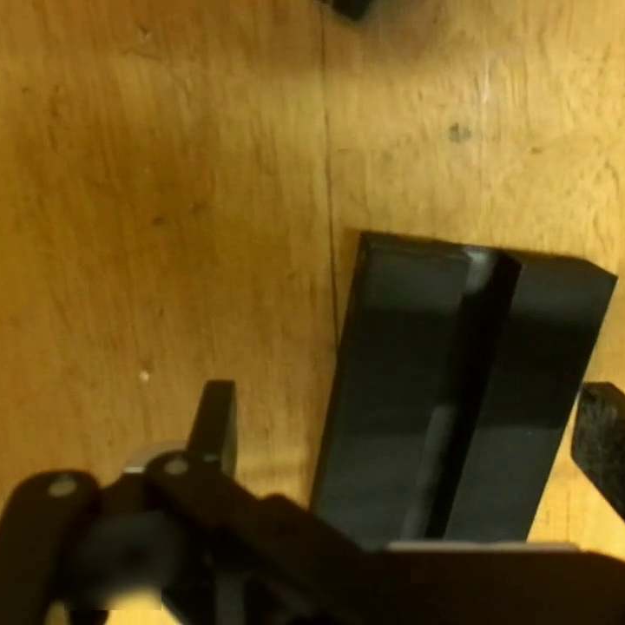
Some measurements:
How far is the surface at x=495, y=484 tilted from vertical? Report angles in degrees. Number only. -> 89
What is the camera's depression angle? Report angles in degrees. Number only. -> 68
